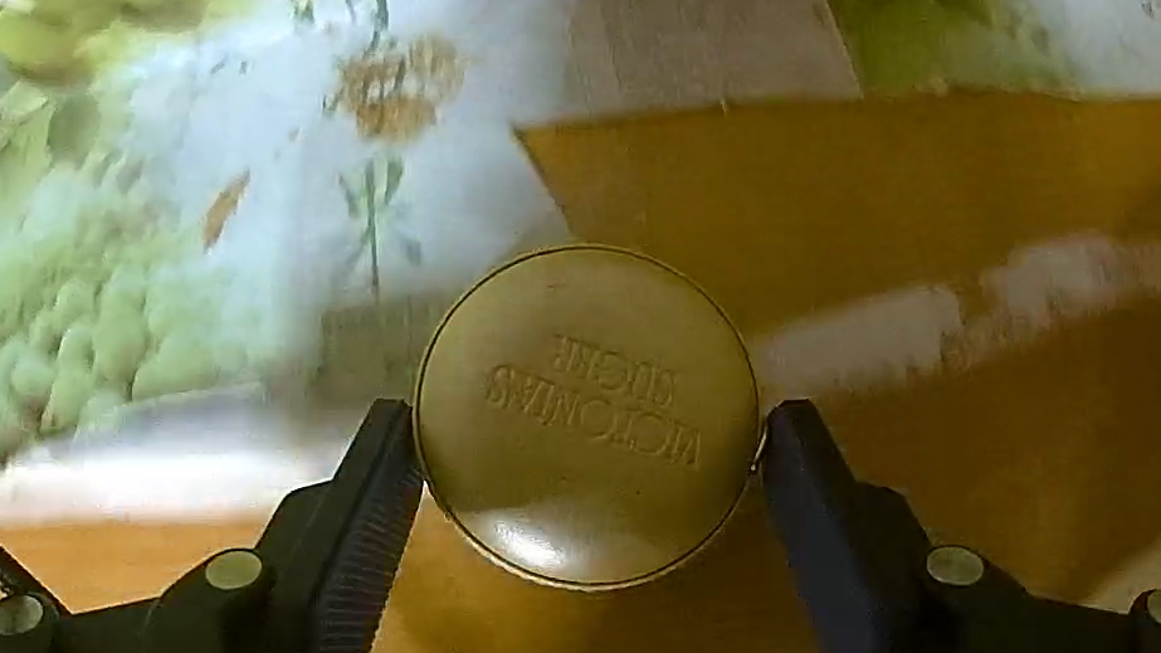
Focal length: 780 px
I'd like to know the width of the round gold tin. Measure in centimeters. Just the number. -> 5.0
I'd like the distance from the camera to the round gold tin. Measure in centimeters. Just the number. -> 10.6
